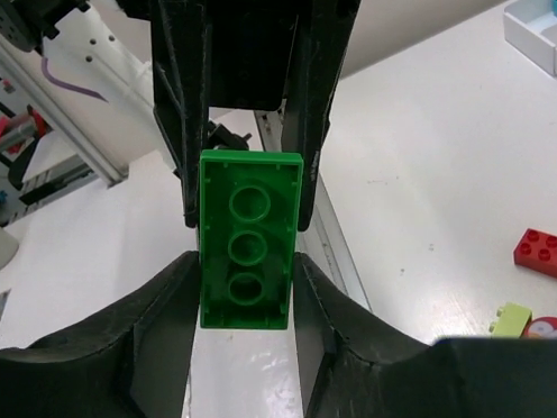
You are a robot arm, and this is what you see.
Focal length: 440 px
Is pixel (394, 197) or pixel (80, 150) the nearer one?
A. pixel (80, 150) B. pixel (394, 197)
B.
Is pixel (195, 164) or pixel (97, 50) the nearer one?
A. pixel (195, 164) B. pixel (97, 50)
A.
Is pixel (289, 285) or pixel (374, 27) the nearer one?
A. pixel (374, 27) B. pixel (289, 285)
B.
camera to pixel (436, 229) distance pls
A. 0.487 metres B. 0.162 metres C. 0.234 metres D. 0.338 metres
A.
